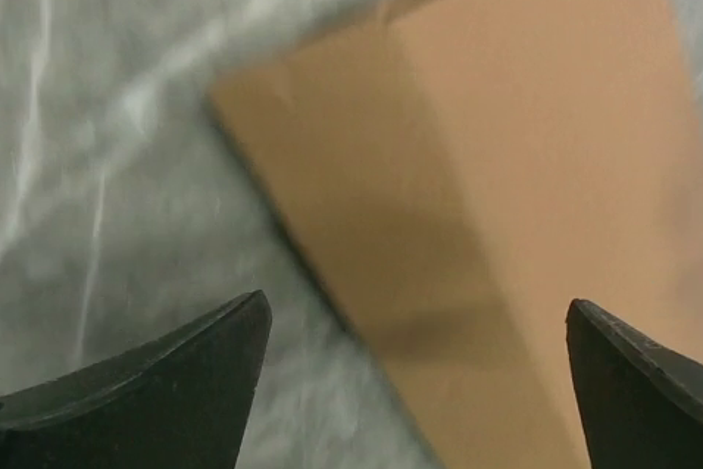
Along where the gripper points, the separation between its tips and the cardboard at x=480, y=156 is 5.9 centimetres.
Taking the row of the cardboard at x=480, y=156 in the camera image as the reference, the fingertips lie below it.
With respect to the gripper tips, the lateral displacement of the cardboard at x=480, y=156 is 1.9 centimetres right.
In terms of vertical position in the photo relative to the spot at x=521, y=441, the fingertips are further up.
